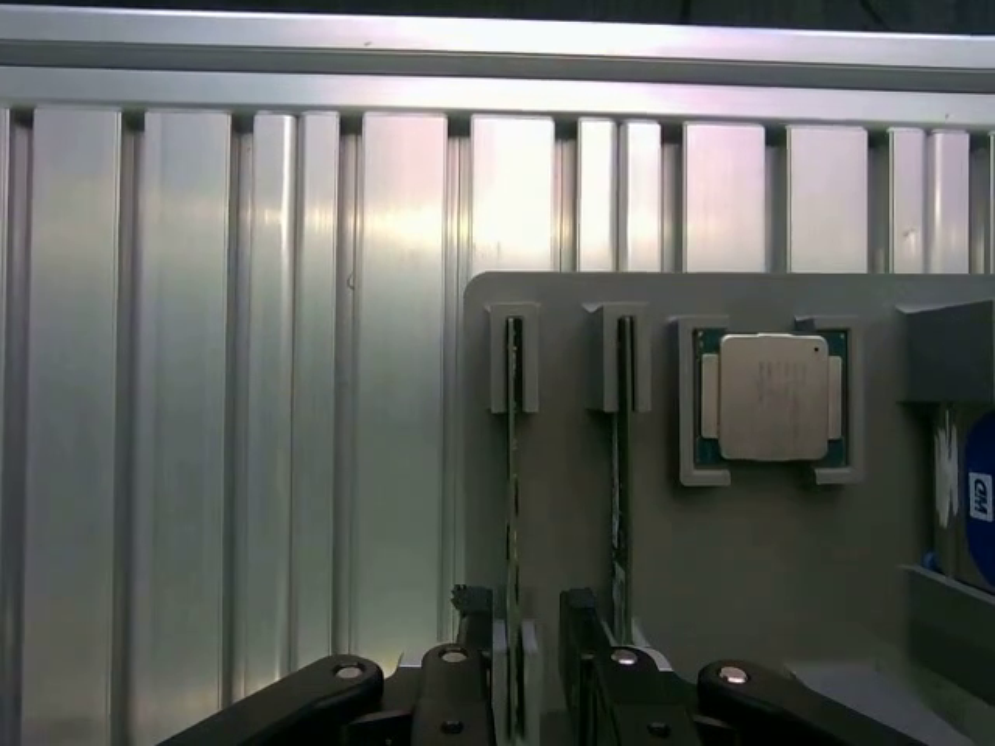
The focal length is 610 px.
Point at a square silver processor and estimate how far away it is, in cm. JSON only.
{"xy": [771, 373], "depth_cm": 20.6}
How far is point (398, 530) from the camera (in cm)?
22.2
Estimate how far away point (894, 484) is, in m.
0.221
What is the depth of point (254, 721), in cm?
8.5
